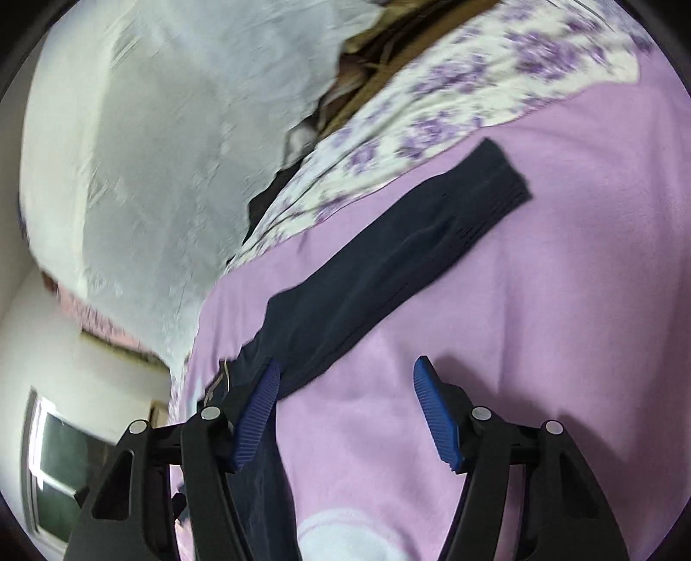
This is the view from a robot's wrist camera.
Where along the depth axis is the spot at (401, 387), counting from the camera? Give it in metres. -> 0.136m.
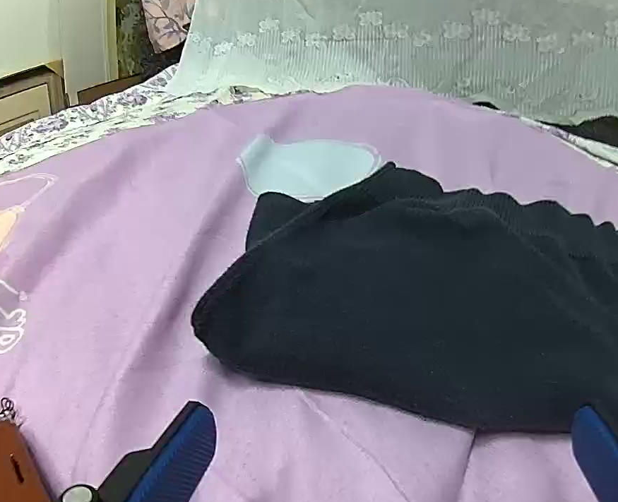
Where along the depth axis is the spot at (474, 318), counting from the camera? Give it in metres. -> 0.216m.
